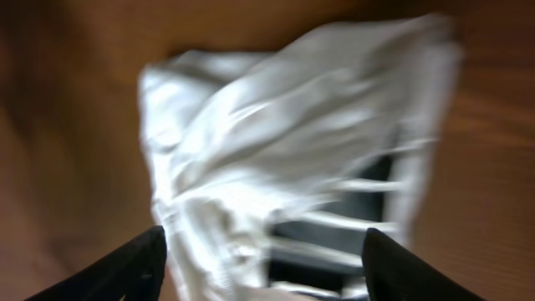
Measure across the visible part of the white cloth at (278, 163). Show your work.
Actual span ≈ 24.0 cm
Opposite edges: (153, 188), (434, 133)
Span in the image = √((434 − 153)² + (188 − 133)²) = 286 px
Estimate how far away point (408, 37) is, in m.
0.183
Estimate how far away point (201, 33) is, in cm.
23.6
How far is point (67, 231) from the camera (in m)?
0.326
